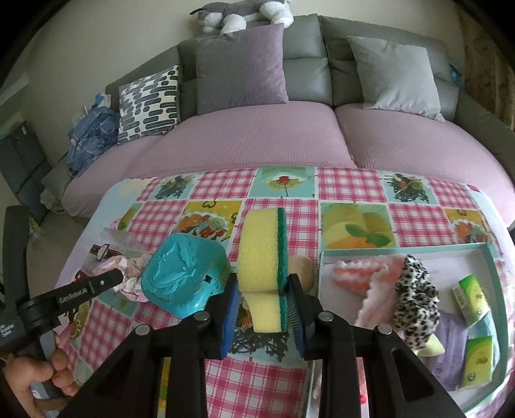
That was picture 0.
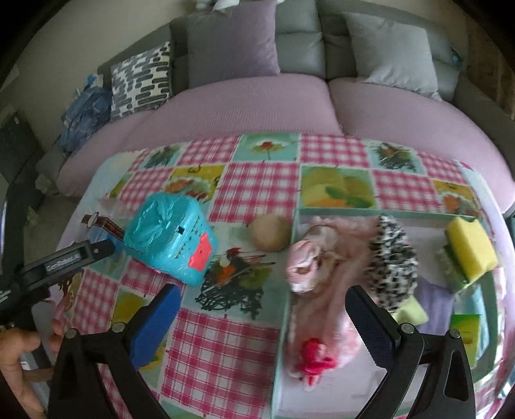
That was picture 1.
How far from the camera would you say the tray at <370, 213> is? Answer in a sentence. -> The tray at <370, 213> appears at a camera distance of 0.209 m.
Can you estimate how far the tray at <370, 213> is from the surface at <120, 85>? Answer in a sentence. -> The 3D distance between the surface at <120, 85> and the tray at <370, 213> comes to 1.220 m.
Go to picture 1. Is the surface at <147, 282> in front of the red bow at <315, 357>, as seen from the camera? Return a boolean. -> false
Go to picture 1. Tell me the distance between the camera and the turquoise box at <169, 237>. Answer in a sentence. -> The estimated depth of the turquoise box at <169, 237> from the camera is 0.165 m.
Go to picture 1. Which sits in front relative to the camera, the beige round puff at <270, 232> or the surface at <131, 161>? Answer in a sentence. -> Looking at the beige round puff at <270, 232> and the surface at <131, 161>, what sits nearer the lens is the beige round puff at <270, 232>.
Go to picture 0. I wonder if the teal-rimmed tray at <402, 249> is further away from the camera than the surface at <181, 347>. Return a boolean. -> true
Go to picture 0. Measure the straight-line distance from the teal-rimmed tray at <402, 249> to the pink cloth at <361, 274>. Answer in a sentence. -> The distance separating the teal-rimmed tray at <402, 249> and the pink cloth at <361, 274> is roughly 0.067 m.
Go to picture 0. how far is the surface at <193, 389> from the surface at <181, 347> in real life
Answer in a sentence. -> The surface at <181, 347> and the surface at <193, 389> are 0.019 m apart.
